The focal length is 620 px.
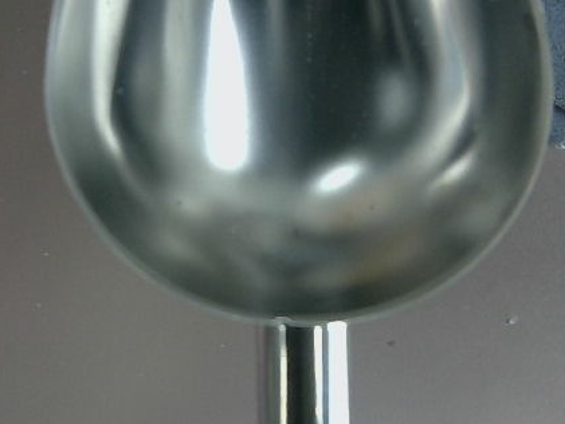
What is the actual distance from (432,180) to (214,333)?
27.8cm

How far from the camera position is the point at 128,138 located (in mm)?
144

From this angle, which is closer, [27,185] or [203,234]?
[203,234]

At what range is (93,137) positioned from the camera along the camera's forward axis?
143 millimetres

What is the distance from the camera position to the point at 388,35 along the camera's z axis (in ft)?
0.503

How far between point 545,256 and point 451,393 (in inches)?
4.84

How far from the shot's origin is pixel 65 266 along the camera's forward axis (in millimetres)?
371

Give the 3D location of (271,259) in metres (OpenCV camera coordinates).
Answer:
(-0.002, 0.011, 0.141)

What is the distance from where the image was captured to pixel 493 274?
1.317ft

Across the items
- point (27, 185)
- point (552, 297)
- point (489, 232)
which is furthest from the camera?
point (552, 297)

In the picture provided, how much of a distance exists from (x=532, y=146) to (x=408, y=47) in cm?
8.4

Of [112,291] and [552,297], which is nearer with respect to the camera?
[112,291]

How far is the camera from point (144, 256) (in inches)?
5.67

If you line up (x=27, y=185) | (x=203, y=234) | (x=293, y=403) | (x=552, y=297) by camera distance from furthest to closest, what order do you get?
(x=552, y=297) > (x=27, y=185) > (x=203, y=234) > (x=293, y=403)

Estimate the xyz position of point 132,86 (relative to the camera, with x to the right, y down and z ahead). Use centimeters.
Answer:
(-3.5, -3.0, 14.3)

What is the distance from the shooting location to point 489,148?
17.5 centimetres

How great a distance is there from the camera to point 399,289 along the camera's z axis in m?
0.157

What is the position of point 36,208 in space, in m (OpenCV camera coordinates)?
(-0.141, -0.002, 0.350)

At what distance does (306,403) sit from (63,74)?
95 millimetres

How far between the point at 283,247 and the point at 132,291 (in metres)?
0.263

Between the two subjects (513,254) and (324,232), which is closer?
(324,232)

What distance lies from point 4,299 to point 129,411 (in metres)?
0.121

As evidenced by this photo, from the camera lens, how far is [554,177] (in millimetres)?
370
